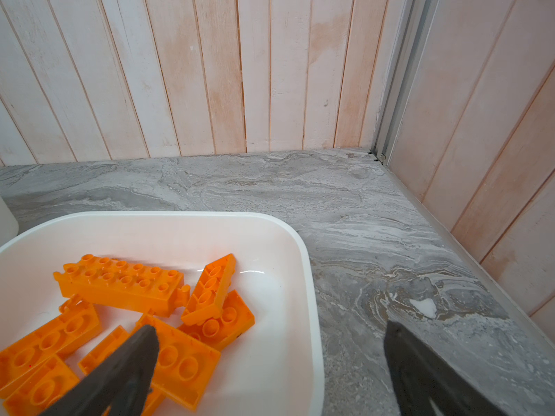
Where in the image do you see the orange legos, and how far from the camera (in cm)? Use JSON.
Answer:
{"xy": [121, 281], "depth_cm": 19.2}

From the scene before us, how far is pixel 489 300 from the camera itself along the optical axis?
0.743 ft

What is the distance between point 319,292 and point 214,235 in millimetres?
113

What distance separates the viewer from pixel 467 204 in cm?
33.2

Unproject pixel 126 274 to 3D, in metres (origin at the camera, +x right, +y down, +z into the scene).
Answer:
(-0.135, 0.056, 0.204)

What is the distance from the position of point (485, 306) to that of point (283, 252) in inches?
7.56

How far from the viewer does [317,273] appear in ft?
0.800

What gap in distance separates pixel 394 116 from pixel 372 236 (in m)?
0.276

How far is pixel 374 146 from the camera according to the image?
0.495 meters

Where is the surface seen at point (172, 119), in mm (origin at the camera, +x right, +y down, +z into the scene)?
(-204, -161, 438)

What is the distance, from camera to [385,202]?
337 millimetres

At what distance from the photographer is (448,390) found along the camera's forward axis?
0.218ft

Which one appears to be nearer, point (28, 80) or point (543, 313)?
point (543, 313)

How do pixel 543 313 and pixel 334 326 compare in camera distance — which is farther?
pixel 543 313

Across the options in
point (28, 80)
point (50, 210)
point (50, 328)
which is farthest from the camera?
point (28, 80)

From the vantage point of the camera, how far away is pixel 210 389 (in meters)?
0.165

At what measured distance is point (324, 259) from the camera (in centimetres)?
25.8

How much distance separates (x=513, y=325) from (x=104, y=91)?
2.028ft
